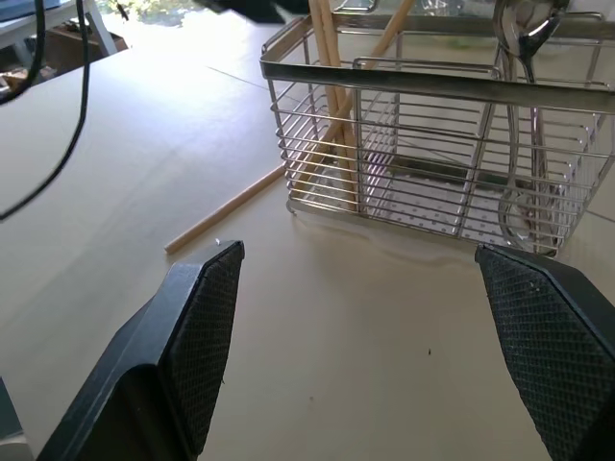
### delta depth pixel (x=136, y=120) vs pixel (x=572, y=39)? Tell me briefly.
Depth-wise, pixel (x=136, y=120) exceeds pixel (x=572, y=39) by 29.1 cm.

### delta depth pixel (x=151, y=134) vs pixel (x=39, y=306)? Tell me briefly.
Depth-wise, pixel (x=151, y=134) exceeds pixel (x=39, y=306) by 17.2 cm.

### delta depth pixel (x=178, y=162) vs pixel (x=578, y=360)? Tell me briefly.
Depth-wise, pixel (x=178, y=162) exceeds pixel (x=578, y=360) by 35.8 cm.

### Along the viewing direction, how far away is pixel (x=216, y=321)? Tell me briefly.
Seen from the camera, pixel (x=216, y=321) lies at a depth of 7.8 cm.

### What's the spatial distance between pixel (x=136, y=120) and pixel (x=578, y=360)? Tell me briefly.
The estimated distance from pixel (x=578, y=360) to pixel (x=136, y=120) is 54.4 cm.

